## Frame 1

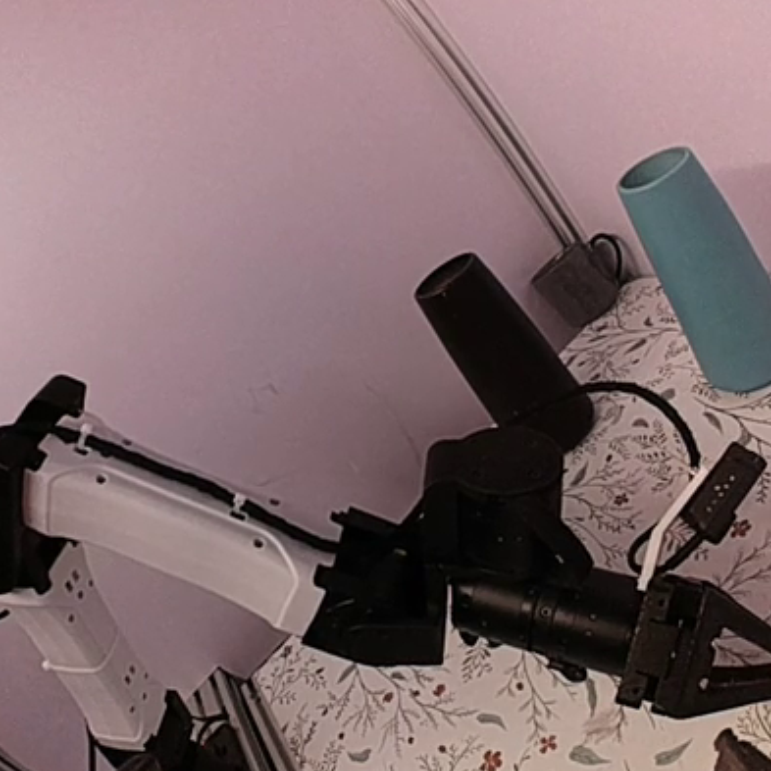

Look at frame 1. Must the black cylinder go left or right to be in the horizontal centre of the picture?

Left.

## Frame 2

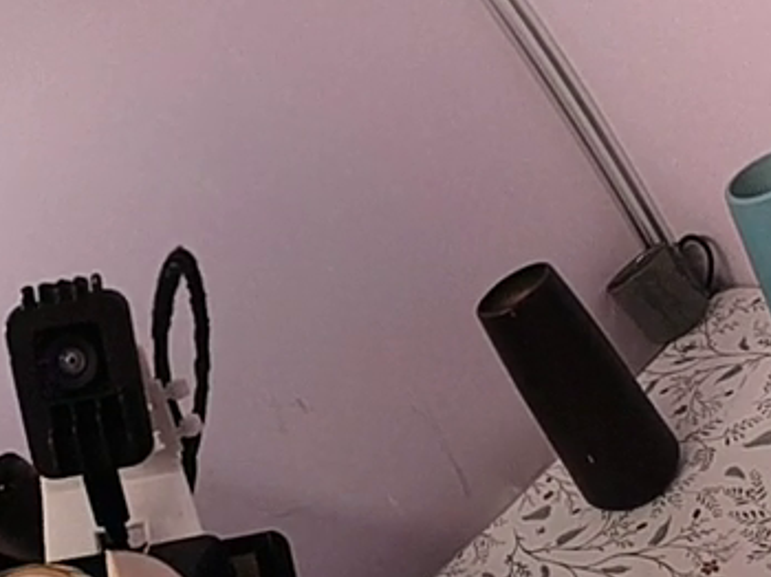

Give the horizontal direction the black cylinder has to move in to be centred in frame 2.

Left.

